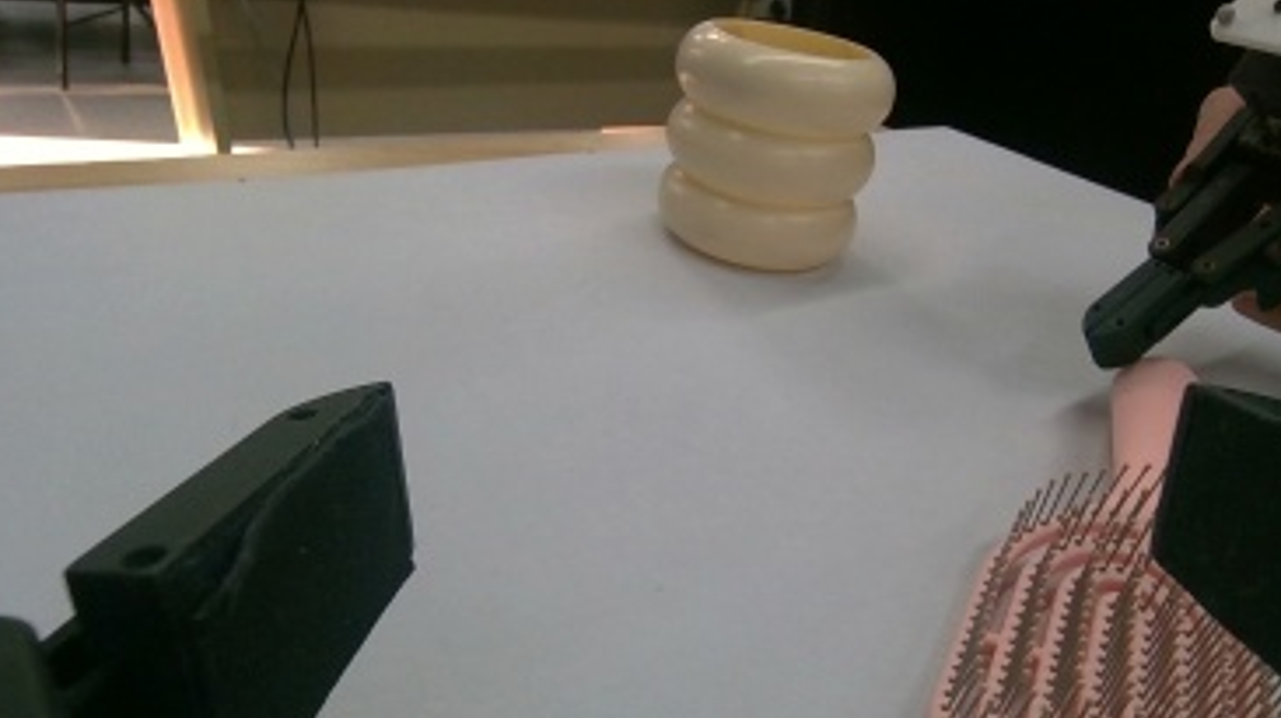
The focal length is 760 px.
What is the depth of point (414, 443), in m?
0.23
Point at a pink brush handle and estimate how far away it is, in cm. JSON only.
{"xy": [1149, 383], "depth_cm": 27.8}
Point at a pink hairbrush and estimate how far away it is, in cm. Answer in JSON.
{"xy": [1111, 712], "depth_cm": 17.2}
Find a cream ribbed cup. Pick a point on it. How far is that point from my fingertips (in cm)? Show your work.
Where the fingertips would meet: pixel (765, 446), depth ≈ 11.4 cm
Cream ribbed cup: pixel (789, 89), depth ≈ 32.1 cm
Ahead = object depth − fingertip depth = 32.1 − 11.4 = 20.7 cm
Right of the fingertips ≈ 2.8 cm
Down from the fingertips ≈ -13.7 cm
Straight-line distance = √(ahead² + right² + down²) = √(20.7² + 2.8² + (-13.7)²) = 25.0 cm
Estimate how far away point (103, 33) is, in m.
2.80
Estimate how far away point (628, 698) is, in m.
0.17
